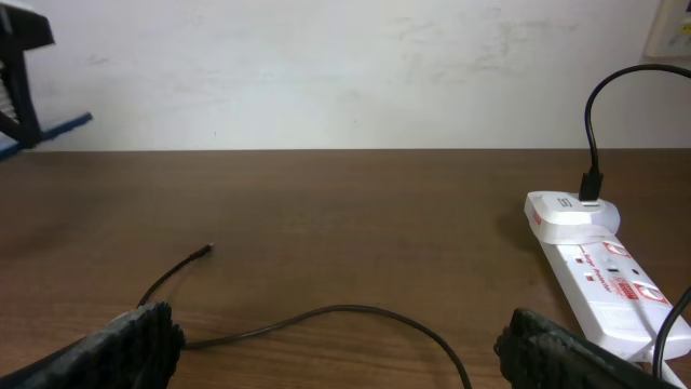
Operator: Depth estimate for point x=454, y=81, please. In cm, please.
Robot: Roughly 56.1cm.
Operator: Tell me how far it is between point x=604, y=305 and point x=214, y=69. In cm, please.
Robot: Roughly 61.6cm.
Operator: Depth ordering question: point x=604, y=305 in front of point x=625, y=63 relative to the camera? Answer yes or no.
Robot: Yes.
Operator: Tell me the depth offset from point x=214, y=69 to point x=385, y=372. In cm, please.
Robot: Roughly -33.9cm.
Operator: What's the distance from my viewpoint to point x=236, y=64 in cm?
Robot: Roughly 59.2cm.
